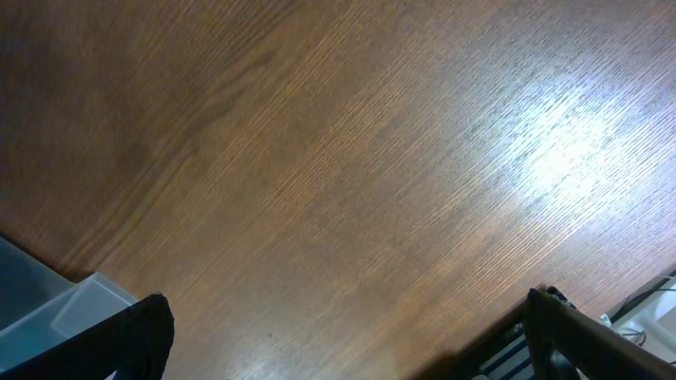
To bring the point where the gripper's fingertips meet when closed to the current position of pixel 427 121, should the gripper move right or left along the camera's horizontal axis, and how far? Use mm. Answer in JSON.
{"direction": "right", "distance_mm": 73}

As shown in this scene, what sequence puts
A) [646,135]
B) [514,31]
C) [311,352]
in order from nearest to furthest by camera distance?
[514,31], [646,135], [311,352]

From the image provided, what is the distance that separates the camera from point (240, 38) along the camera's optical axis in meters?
0.254

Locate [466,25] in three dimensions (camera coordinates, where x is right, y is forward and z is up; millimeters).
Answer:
(96, 249, 119)

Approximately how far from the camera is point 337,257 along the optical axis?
0.309 metres

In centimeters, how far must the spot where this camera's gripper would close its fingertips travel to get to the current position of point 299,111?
20.1

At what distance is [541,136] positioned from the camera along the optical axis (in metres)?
0.274

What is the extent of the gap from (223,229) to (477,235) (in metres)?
0.224

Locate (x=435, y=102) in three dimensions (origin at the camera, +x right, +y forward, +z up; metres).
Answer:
(0.078, 0.266, 0.067)

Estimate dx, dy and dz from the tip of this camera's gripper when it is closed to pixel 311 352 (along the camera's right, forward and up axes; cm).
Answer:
(-2.4, 24.7, -12.9)

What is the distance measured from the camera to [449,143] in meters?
0.276

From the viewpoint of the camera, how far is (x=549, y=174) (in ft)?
0.929

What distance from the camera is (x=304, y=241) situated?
0.998 ft

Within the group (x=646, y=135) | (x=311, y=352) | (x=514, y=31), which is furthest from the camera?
(x=311, y=352)

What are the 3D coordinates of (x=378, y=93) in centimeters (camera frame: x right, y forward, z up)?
(3.4, 26.5, 7.4)

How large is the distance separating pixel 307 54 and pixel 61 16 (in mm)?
183

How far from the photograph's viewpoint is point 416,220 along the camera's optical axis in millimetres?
297

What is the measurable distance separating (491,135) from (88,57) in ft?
1.049

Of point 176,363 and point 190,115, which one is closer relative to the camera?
point 190,115

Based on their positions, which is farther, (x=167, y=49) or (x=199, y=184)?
(x=199, y=184)

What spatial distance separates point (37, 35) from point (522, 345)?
0.478 metres

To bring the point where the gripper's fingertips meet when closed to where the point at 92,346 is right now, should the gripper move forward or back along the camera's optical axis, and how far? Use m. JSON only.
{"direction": "back", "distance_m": 0.029}

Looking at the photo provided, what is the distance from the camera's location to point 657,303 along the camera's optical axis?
31.7 centimetres

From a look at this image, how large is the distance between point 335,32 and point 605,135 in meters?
0.230

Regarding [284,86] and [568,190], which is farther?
[568,190]

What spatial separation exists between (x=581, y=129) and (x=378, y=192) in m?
0.169

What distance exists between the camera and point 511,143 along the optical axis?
10.84 inches
